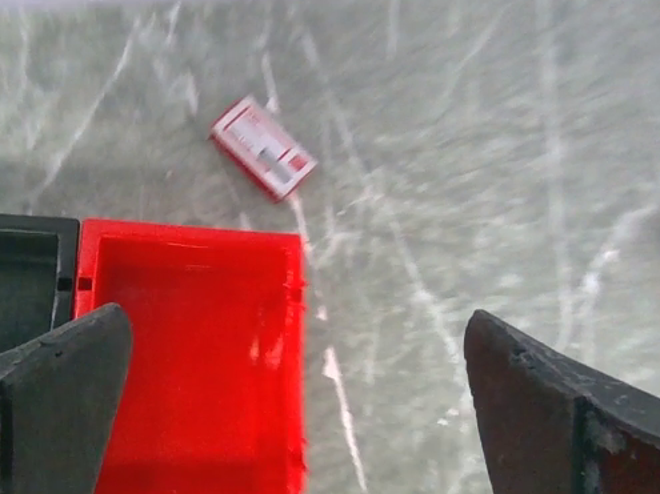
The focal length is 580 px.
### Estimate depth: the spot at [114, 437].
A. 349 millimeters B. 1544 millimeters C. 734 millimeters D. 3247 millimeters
A

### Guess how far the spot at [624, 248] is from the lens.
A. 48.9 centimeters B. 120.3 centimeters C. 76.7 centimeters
A

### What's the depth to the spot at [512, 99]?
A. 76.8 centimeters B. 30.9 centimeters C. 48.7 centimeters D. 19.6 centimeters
C

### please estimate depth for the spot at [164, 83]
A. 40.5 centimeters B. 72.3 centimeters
A

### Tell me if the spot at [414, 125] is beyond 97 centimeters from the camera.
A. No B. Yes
A

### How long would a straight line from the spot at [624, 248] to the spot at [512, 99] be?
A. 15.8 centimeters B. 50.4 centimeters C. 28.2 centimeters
A

